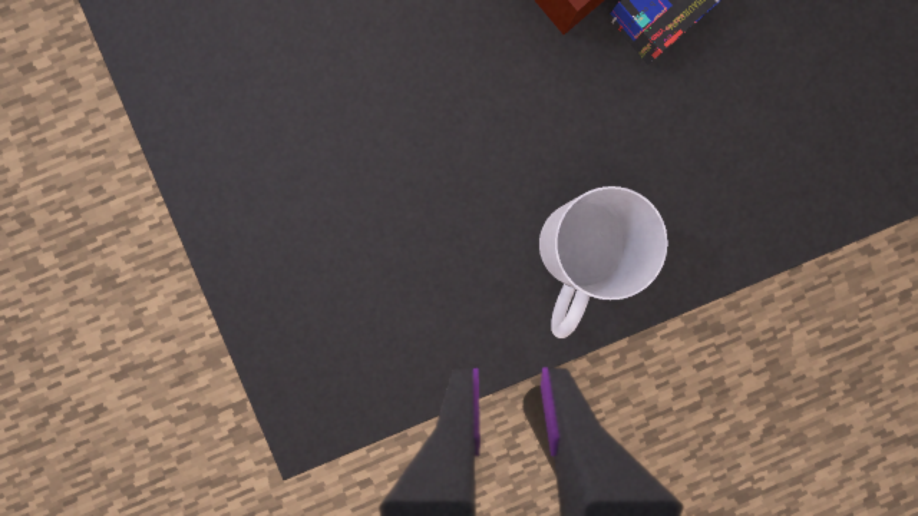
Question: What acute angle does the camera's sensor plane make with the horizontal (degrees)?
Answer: 2

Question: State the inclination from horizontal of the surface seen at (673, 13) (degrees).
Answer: 0

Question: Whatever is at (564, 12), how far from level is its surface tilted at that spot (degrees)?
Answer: 90

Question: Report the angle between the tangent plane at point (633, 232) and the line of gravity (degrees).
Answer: 3

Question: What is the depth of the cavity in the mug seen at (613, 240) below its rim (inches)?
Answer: 2.9

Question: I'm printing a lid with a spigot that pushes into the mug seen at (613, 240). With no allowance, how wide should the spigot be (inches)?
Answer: 2.9

